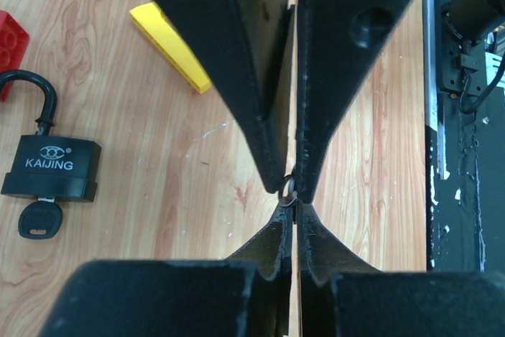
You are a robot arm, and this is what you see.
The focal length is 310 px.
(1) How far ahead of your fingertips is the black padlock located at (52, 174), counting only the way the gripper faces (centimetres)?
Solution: Approx. 6.0 centimetres
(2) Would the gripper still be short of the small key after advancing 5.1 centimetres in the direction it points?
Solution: No
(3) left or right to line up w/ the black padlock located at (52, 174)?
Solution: Left
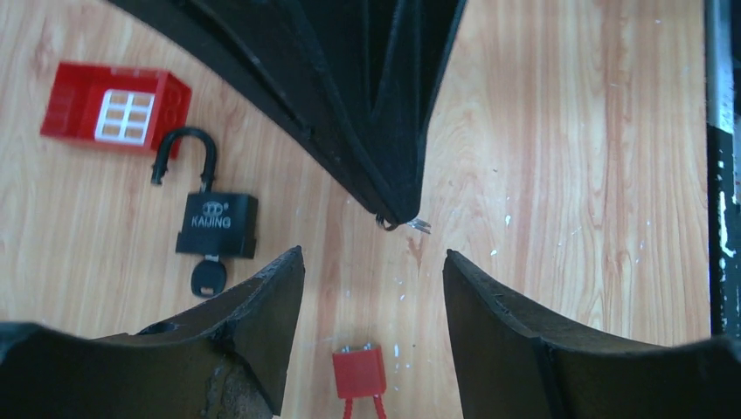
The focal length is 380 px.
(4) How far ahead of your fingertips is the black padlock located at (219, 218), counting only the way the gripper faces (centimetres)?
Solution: Approx. 8.8 centimetres
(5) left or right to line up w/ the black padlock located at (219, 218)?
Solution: Left
